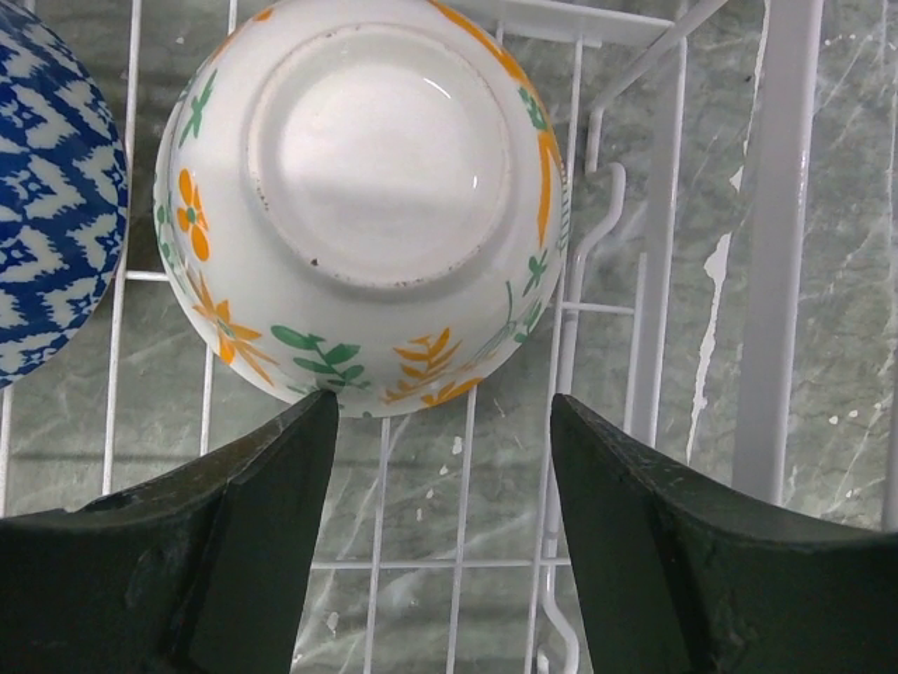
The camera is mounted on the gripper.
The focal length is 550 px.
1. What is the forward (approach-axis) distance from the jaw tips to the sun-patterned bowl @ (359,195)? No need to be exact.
1 centimeter
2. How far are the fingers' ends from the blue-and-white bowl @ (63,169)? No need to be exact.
11 centimeters
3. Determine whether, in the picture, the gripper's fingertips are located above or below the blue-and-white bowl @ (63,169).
below
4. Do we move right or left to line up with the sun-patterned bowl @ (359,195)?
left
